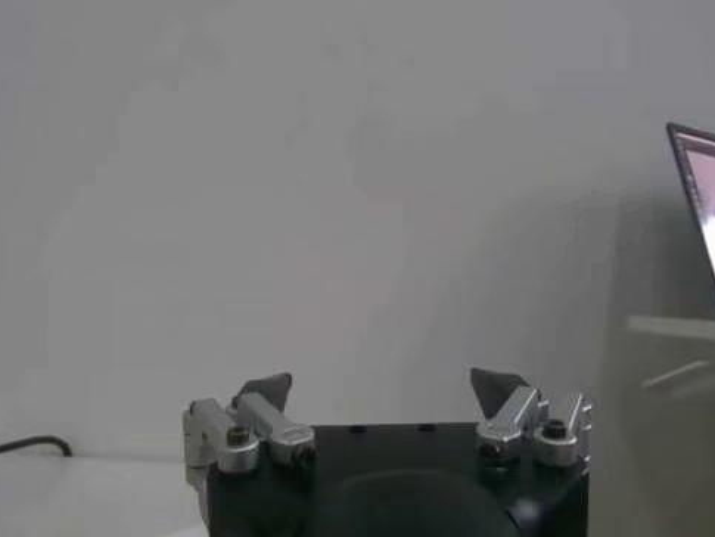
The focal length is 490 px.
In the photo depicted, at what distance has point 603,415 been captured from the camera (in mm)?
626

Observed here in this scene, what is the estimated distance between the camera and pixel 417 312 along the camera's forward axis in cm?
58.7

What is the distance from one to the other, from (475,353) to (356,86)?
35.4 centimetres

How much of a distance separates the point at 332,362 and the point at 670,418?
469 mm

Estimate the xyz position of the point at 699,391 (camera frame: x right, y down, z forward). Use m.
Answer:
(0.349, 0.126, 0.480)

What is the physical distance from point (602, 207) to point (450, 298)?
244 millimetres

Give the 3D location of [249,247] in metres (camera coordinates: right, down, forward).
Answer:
(-0.122, -0.024, 0.557)

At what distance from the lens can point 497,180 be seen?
0.61 metres

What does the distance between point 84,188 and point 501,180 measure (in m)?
0.48

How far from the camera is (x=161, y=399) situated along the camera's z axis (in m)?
0.54

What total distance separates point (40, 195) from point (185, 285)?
0.18 metres

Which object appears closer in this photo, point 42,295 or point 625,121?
point 42,295

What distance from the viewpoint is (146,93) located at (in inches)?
21.37

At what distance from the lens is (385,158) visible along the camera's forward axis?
58.4 centimetres

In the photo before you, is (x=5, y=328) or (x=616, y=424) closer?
(x=5, y=328)

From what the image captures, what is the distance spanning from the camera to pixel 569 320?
24.42 inches

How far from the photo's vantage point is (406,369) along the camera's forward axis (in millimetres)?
583

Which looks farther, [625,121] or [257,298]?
[625,121]

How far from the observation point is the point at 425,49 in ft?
1.95

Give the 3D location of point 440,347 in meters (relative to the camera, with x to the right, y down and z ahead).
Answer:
(0.101, 0.096, 0.590)

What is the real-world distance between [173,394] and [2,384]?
173 millimetres
